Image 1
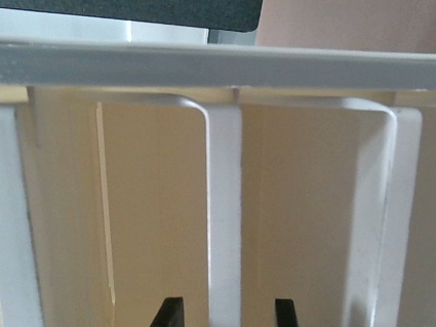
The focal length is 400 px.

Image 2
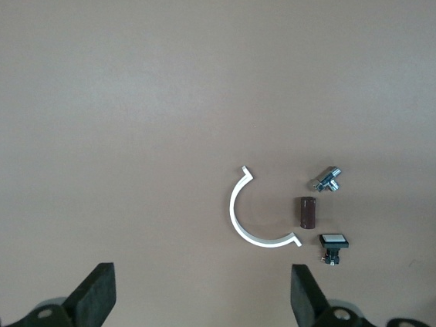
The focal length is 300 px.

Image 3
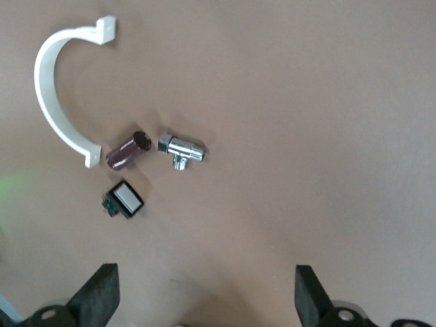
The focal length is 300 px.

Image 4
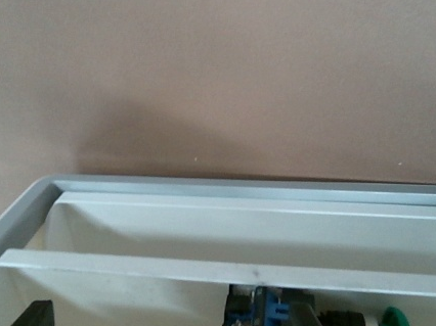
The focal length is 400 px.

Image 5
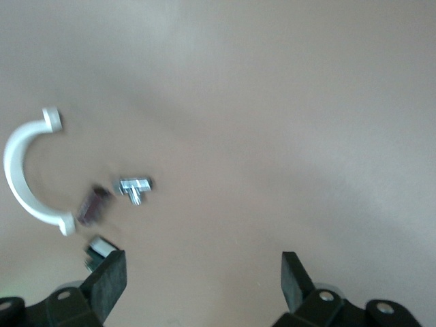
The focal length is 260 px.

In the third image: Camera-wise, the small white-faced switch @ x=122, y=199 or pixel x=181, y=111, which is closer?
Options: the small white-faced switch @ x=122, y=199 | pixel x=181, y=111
pixel x=181, y=111
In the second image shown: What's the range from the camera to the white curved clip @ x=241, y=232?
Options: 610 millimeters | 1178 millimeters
610 millimeters
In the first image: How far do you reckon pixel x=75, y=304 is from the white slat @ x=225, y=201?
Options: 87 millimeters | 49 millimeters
87 millimeters
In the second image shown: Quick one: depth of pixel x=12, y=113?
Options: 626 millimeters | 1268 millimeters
626 millimeters
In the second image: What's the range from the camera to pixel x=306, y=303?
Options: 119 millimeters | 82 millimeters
119 millimeters
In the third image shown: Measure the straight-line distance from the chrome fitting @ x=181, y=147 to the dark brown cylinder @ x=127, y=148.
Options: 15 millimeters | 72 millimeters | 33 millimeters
72 millimeters
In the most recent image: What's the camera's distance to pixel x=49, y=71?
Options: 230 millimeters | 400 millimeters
400 millimeters
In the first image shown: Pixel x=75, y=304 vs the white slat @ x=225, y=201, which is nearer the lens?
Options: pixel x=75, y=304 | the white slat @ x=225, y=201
the white slat @ x=225, y=201
